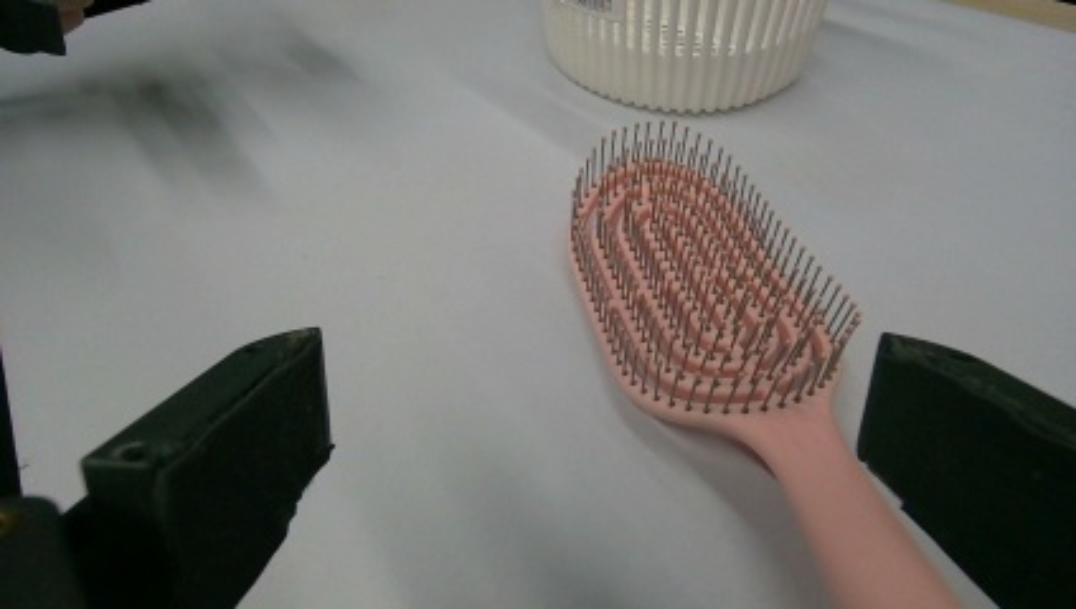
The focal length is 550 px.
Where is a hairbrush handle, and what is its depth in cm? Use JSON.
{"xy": [879, 574], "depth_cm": 11.6}
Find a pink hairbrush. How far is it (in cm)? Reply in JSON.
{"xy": [721, 318], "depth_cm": 17.5}
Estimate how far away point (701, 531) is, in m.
0.148
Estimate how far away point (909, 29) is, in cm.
31.7
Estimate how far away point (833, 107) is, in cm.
27.2
